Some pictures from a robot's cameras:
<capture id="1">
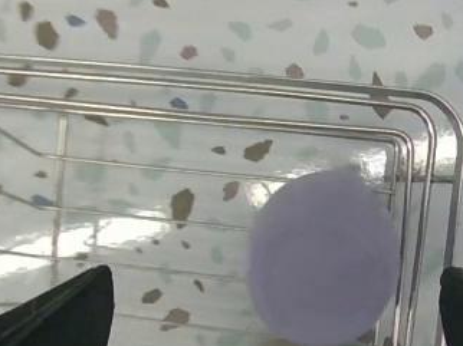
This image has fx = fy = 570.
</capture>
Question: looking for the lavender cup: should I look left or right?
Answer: right

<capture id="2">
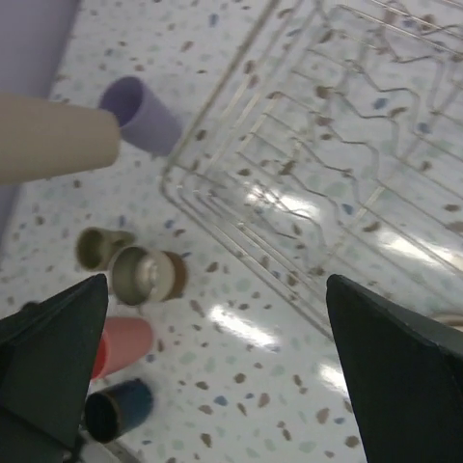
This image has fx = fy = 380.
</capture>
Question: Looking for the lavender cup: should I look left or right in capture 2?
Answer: left

